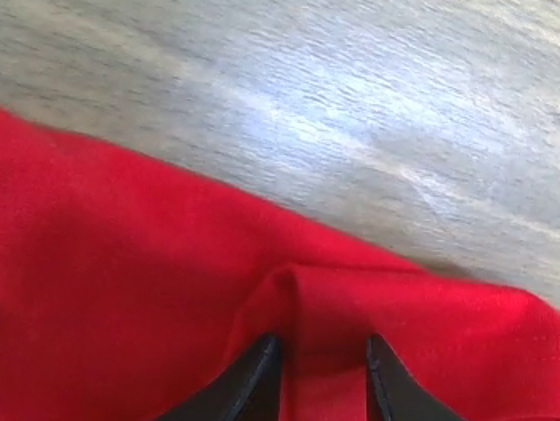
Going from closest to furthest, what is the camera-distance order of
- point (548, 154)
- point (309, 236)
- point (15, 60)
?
point (15, 60) < point (309, 236) < point (548, 154)

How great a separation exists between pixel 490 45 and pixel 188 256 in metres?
0.088

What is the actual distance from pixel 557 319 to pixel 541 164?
0.042m

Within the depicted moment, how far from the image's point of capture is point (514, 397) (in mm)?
151

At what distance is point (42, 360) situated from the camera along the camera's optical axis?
0.131m

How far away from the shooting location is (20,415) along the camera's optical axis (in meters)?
0.132

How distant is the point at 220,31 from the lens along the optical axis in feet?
0.430

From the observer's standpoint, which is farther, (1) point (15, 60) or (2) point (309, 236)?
(2) point (309, 236)

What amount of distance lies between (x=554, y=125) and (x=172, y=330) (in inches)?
4.41

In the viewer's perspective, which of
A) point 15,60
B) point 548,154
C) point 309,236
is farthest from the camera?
point 548,154

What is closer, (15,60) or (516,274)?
(15,60)

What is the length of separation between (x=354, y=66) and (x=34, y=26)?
0.064m

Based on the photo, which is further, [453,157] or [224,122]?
[453,157]

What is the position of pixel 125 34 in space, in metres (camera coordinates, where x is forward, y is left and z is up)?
(0.126, 0.029, 0.033)

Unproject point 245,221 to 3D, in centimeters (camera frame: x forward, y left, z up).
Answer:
(14.0, 0.7, -0.3)

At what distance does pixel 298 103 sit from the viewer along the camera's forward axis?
0.140 meters

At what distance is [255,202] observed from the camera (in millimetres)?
140

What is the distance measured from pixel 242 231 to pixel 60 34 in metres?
0.052

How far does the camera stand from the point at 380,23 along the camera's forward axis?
5.56 inches

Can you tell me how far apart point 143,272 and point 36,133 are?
0.034 meters

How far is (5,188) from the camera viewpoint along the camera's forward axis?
121 millimetres

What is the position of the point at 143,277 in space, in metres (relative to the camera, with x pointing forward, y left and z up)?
(0.135, 0.029, -0.014)

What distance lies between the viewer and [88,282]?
5.17 inches
